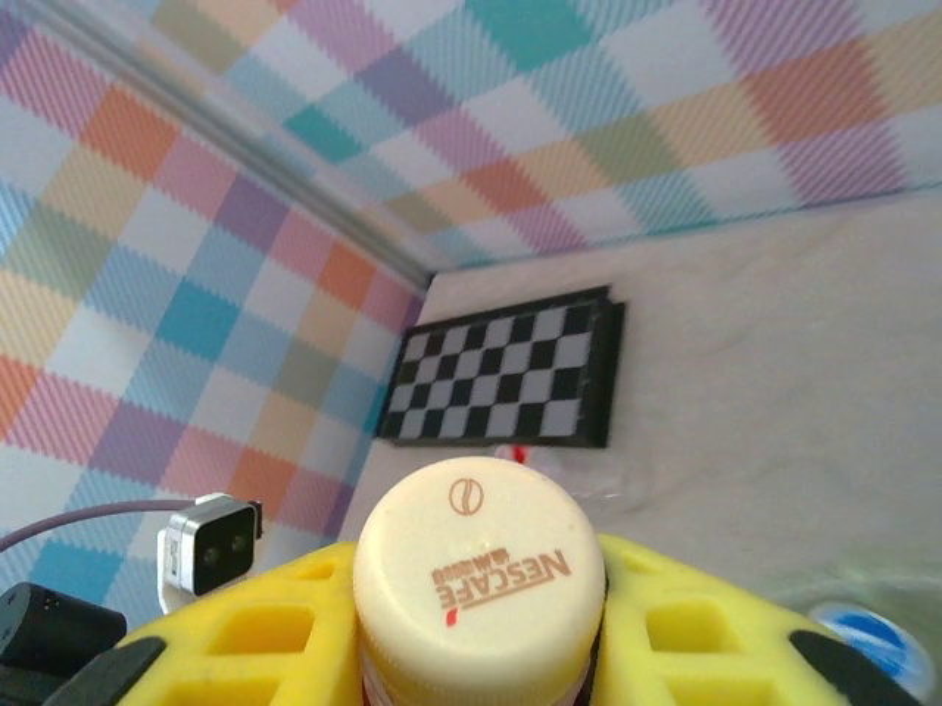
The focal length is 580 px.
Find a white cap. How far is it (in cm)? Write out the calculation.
Location: (479, 569)
Edges: (353, 581), (604, 581)
Span in the image = 604 - 353 = 251 px
Physical span ~ 3.2 cm
Distance from the camera = focal length * physical span / span in the image = 580 * 3.2 / 251 = 7.4 cm
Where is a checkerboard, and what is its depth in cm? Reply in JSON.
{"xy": [521, 374], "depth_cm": 68.4}
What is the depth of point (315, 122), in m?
0.73
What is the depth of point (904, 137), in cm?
48.5
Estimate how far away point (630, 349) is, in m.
0.65
